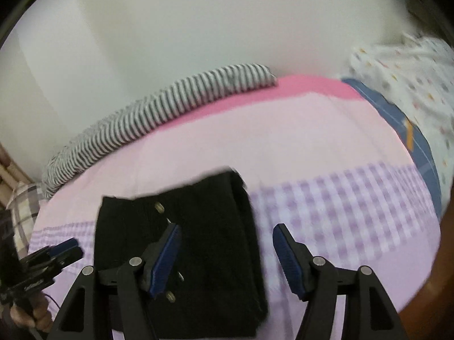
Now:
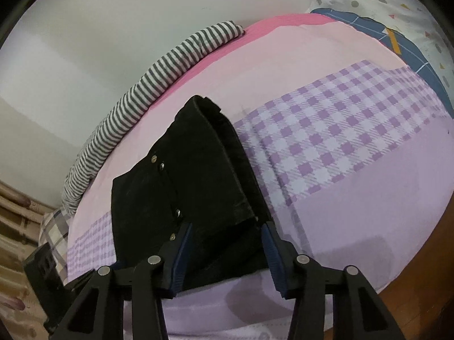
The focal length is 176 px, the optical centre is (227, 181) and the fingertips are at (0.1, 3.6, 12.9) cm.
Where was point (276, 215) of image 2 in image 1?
[269, 298]
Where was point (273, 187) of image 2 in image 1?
[272, 273]
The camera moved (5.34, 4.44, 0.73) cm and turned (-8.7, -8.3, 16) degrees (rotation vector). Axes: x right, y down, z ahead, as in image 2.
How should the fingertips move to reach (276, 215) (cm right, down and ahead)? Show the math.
In image 1: (269, 298)
Lens distortion: too large to triangulate
Depth by eye ~ 15.6 cm
Right of the camera ~ 4.5 cm
Down from the camera ~ 3.1 cm
Offset = (right, down, depth) - fingertips = (4.5, 3.1, 15.6) - (0.1, 3.6, 12.9) = (4.4, -0.5, 2.7) cm
Between the fingers? no
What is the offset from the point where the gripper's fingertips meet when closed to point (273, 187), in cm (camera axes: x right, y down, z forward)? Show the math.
In image 1: (272, 273)
Lens distortion: too large to triangulate
Depth by eye ~ 16.8 cm
Right of the camera = (x - centre x) * depth / focal length = (273 - 227) * 16.8 / 176 = 4.4 cm
Down from the camera = (y - centre y) * depth / focal length = (187 - 181) * 16.8 / 176 = 0.6 cm
Offset = (right, down, depth) - fingertips = (4.4, 0.6, 16.8) - (0.1, 3.6, 12.9) = (4.3, -3.0, 3.9) cm
Between the fingers? no
